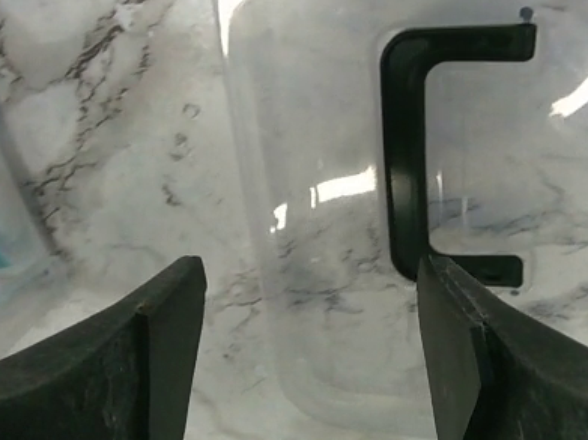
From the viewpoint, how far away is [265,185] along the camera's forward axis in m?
0.21

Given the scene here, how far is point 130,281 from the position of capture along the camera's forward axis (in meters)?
0.25

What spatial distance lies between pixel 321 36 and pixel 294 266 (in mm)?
86

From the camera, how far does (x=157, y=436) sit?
110 millimetres

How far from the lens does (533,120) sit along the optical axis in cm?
17.4

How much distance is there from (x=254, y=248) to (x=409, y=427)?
10.0 centimetres

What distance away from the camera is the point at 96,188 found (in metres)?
0.23

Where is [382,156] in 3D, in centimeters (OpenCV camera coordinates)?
(2.9, -2.1, 19.3)

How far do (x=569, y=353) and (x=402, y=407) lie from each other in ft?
0.56

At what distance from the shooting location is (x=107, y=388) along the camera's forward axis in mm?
87

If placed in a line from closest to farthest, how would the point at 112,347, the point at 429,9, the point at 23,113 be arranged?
the point at 112,347
the point at 429,9
the point at 23,113

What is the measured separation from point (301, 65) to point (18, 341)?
0.645 ft

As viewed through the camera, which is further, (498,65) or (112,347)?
(498,65)

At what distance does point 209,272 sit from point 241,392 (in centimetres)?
6.2

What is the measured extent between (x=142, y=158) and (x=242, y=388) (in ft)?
0.36

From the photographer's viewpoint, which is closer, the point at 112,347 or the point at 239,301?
the point at 112,347

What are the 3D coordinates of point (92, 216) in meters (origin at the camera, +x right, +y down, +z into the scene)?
(-0.079, -0.001, 0.240)

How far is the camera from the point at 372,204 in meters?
0.20

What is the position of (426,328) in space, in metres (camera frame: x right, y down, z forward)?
(0.031, 0.025, 0.139)

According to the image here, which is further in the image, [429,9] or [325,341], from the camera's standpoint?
[325,341]

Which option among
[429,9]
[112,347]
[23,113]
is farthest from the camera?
[23,113]

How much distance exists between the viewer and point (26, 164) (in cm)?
23.7

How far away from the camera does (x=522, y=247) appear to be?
194 millimetres
